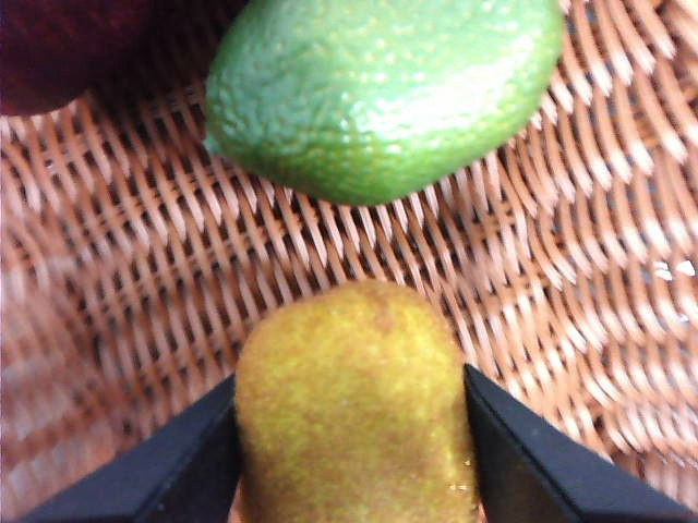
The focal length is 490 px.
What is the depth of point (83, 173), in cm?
14.0
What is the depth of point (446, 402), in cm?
10.4
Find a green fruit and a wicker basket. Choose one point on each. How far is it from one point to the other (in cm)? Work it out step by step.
Green fruit: at (350, 397), depth: about 10.0 cm
Wicker basket: at (148, 251), depth: about 14.5 cm
Difference across the image: about 6.7 cm
Depth difference = 14.5 - 10.0 = 4.5 cm
Total distance = sqrt(difference across the image^2 + depth difference^2) = sqrt(6.7^2 + 4.5^2) = 8.1 cm
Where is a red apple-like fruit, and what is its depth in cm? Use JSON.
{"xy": [59, 44], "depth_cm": 10.5}
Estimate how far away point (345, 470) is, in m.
0.098
